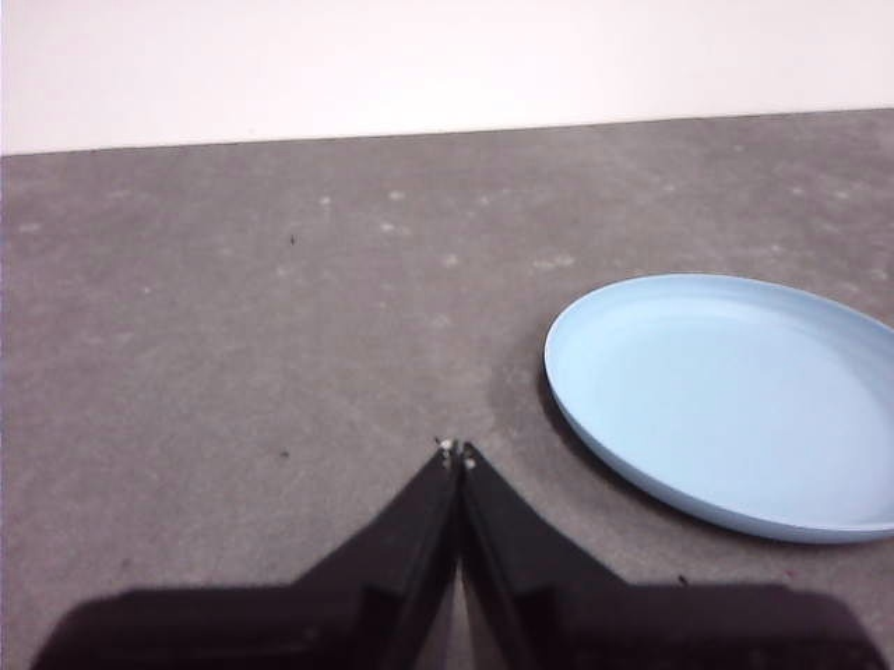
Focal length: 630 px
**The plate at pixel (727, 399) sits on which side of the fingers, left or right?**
The answer is right.

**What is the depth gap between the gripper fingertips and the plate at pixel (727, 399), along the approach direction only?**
The plate at pixel (727, 399): 0.190 metres.

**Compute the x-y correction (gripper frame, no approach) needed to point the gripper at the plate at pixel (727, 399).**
Move 0.143 metres right and 0.079 metres down.

